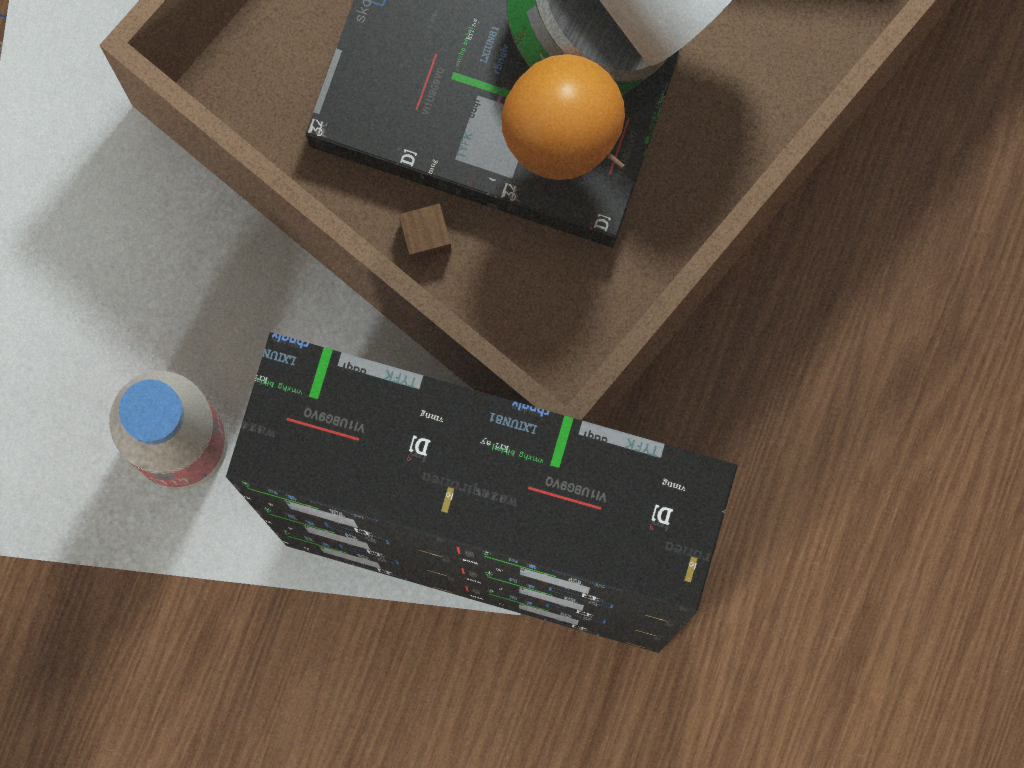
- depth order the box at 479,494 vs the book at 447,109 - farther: the book
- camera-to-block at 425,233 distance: 1.44 m
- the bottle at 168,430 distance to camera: 1.32 m
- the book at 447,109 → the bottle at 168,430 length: 0.24 m
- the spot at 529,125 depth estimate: 1.34 m
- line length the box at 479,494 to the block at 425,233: 0.33 m
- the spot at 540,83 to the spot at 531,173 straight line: 0.10 m
